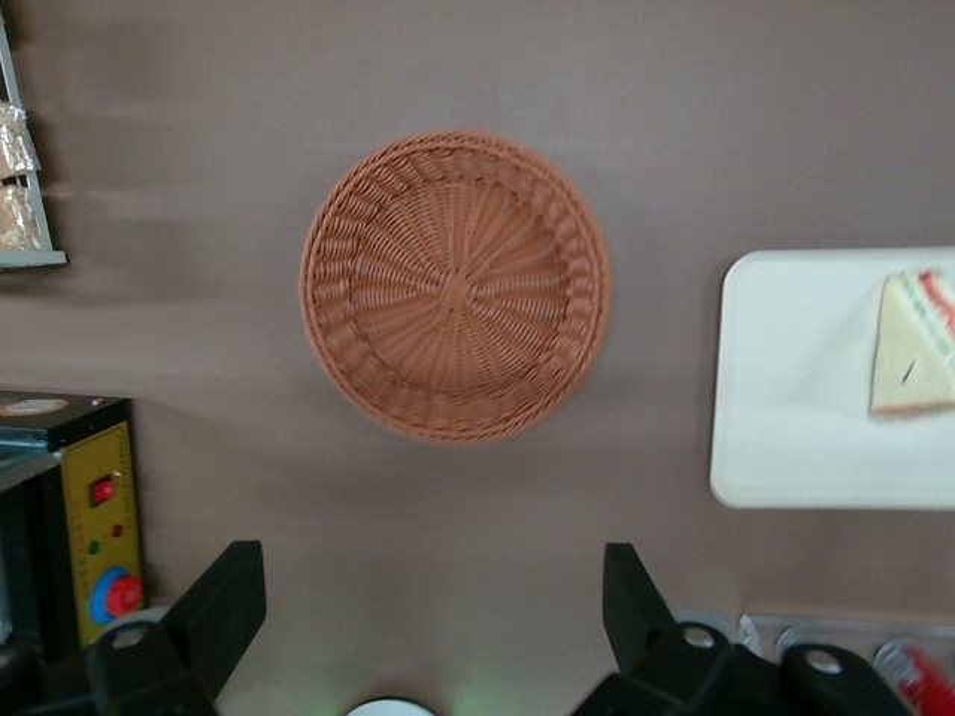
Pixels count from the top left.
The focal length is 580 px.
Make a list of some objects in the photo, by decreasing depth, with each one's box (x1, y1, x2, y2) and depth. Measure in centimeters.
white rectangular tray: [710, 249, 955, 509], 59.6 cm
brown wicker basket: [300, 131, 612, 443], 58.4 cm
grey metal rack: [0, 16, 66, 270], 58.1 cm
black and yellow machine: [0, 389, 145, 659], 55.6 cm

